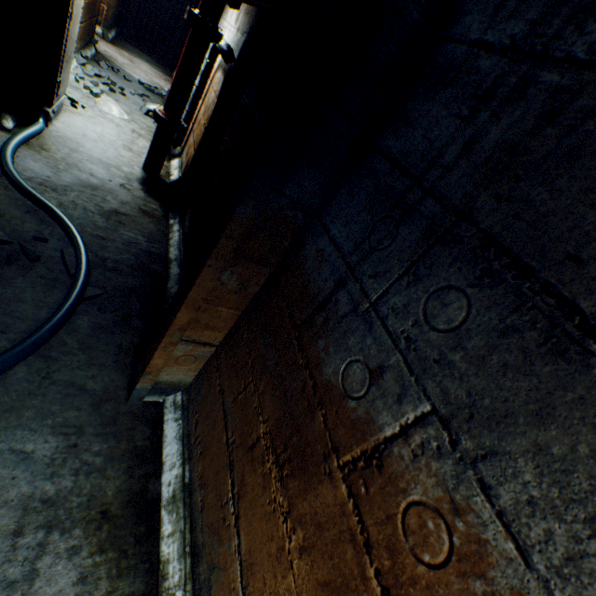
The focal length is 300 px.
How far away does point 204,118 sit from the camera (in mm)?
3758

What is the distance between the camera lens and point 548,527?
1.61 ft

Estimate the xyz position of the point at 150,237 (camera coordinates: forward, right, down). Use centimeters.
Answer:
(307, -152, -63)

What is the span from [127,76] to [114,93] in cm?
135

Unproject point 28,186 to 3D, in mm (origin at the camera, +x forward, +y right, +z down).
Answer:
(2457, -2223, -918)

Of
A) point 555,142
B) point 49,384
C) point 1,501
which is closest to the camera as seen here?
point 555,142

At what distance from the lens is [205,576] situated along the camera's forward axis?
1246mm

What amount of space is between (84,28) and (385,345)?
7266 millimetres

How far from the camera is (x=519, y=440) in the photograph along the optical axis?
21.6 inches

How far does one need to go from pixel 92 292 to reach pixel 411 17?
7.84 feet

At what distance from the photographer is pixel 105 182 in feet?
10.8

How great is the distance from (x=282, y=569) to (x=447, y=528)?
1.98ft

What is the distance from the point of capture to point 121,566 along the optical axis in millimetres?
1350

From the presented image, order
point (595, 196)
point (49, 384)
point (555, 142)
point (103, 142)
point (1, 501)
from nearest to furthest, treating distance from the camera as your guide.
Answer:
point (595, 196) → point (555, 142) → point (1, 501) → point (49, 384) → point (103, 142)

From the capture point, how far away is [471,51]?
82 cm

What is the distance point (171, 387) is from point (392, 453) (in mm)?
1570

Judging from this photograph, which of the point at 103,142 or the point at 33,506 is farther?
the point at 103,142

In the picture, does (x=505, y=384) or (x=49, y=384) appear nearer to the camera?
(x=505, y=384)

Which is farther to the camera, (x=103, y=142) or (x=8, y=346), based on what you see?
(x=103, y=142)

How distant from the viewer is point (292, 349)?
3.78ft

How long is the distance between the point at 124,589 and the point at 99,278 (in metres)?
1.94

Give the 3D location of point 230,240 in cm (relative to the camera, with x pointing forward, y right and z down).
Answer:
(121, -27, -23)

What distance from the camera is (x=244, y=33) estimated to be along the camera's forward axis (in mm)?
3154
